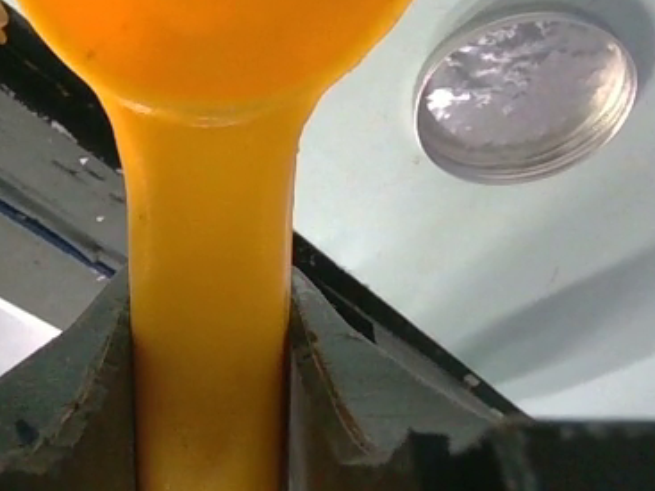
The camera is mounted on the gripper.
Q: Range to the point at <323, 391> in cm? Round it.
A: 9 centimeters.
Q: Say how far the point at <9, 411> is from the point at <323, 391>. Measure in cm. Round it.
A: 3 centimeters.
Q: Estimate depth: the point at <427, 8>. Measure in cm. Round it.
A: 29 centimeters.
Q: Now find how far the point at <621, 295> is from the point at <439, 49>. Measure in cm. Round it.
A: 21 centimeters.
